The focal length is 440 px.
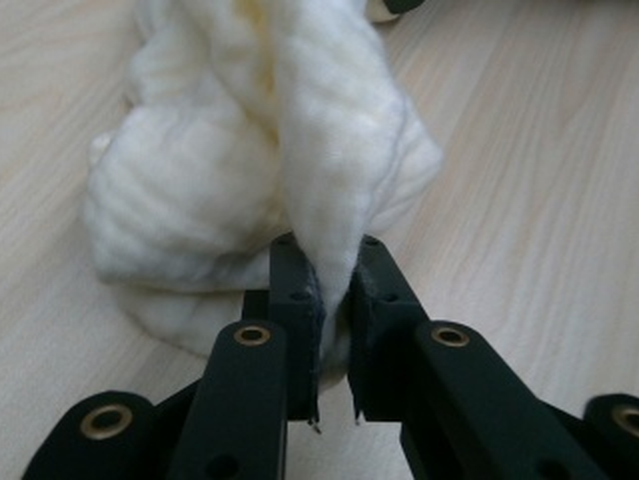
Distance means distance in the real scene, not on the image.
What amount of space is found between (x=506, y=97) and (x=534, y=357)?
0.361ft

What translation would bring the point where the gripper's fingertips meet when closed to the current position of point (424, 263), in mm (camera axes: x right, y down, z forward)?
(34, 0, 32)

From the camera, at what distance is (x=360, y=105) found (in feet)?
0.279

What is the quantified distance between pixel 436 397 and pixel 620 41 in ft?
0.798

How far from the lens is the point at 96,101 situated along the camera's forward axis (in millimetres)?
145

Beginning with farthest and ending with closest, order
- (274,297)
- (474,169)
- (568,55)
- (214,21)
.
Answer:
1. (568,55)
2. (474,169)
3. (214,21)
4. (274,297)

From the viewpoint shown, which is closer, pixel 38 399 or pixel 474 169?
pixel 38 399

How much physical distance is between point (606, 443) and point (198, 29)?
0.422ft

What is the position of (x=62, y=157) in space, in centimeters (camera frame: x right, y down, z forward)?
(-8.2, -2.7, 13.3)

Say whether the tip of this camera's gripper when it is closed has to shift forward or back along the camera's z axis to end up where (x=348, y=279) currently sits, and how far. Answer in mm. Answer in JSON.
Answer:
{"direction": "back", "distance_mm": 24}

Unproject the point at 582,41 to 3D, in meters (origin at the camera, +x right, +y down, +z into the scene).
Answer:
(0.127, -0.097, 0.221)

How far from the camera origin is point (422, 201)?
0.156 m

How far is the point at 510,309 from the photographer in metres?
0.146

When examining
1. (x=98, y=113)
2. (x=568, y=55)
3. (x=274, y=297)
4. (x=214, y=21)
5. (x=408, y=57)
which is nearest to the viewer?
(x=274, y=297)

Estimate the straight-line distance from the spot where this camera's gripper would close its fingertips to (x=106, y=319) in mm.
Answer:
61

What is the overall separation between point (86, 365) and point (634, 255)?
18.7cm

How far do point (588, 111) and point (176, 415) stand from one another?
21.0 cm

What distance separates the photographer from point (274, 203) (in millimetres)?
97

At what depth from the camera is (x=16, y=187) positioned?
0.410 ft

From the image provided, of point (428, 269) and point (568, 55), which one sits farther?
point (568, 55)

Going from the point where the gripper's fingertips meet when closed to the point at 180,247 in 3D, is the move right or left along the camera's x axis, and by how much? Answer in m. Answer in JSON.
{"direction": "left", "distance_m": 0.031}

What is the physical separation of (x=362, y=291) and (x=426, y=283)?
0.066 meters

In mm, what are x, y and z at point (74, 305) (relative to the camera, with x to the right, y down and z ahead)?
(-68, 18, 115)

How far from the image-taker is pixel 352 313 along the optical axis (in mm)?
90

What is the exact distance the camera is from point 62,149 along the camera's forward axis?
0.134m

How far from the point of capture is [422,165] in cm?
10.4
